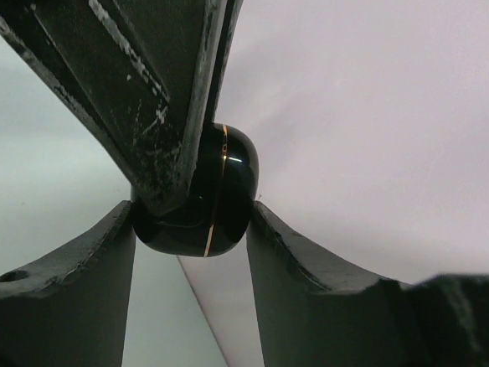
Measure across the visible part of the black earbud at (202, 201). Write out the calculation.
True size: about 5.2 cm
Opposite edges: (151, 247), (256, 153)
Apparent size = sqrt((256 - 151)^2 + (247 - 153)^2) = 141 px
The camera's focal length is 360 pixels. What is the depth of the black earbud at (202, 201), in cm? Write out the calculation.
Depth = focal length * true size / apparent size = 360 * 5.2 / 141 = 13.3 cm
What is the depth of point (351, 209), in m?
0.430
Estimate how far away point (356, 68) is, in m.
0.414
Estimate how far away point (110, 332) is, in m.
0.097
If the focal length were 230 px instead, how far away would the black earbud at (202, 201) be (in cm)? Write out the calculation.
Depth = focal length * true size / apparent size = 230 * 5.2 / 141 = 8.5 cm
